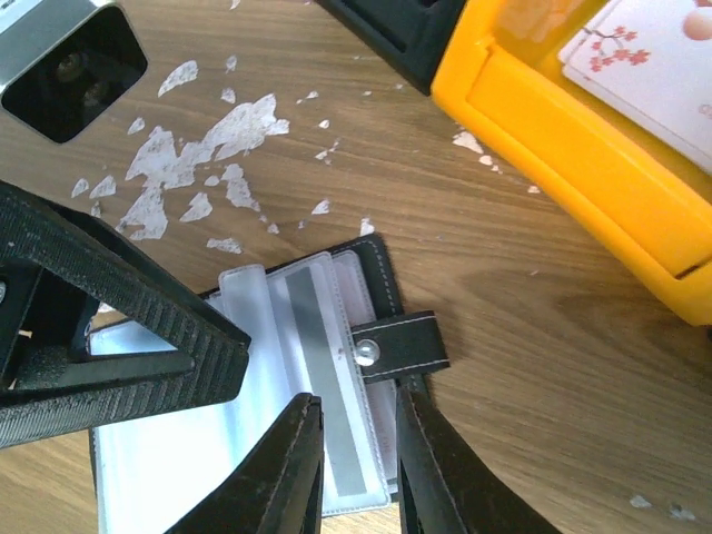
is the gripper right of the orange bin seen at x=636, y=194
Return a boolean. False
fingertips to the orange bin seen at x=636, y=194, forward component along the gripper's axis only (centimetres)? 5.3
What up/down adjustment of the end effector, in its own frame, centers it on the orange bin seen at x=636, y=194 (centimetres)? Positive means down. -3.5
